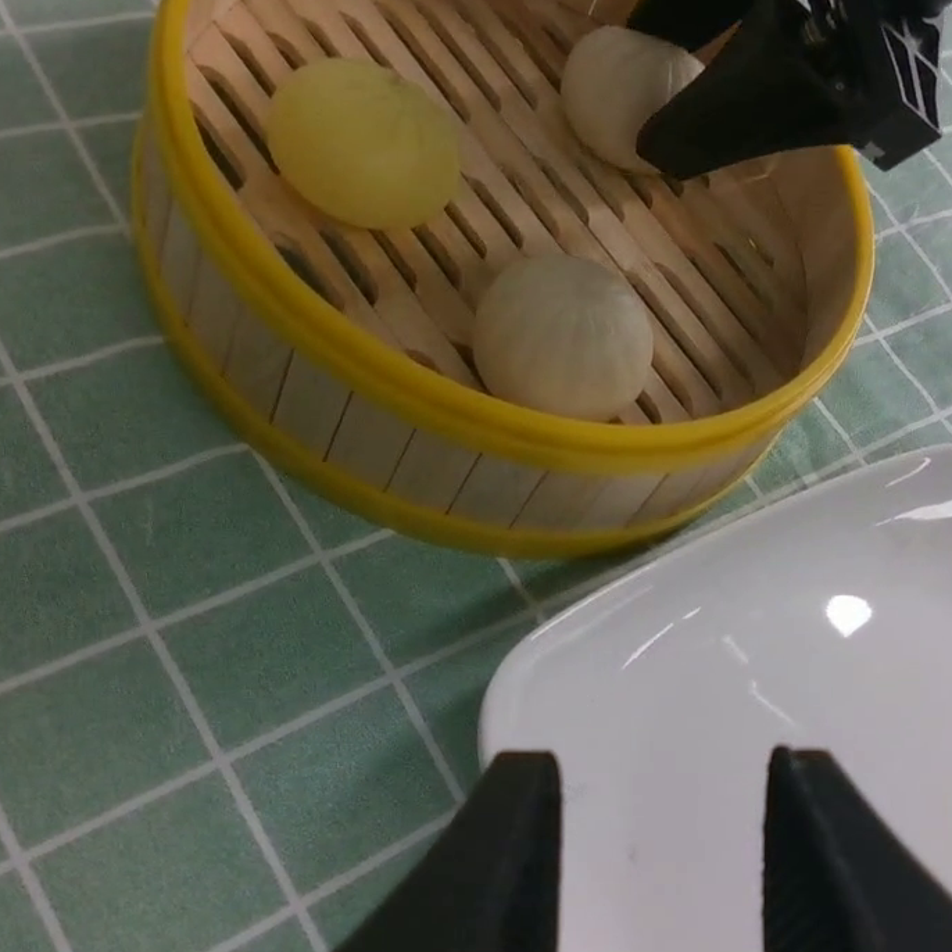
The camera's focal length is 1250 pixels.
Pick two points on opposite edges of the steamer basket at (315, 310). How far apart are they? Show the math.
Physical size ≈ 22.0 cm
Opposite edges: (147, 276), (870, 276)
Size in pixels = 870 - 147 = 723 px
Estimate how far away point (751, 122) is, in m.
0.387
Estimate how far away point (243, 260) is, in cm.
31.9
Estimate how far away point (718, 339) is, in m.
0.423
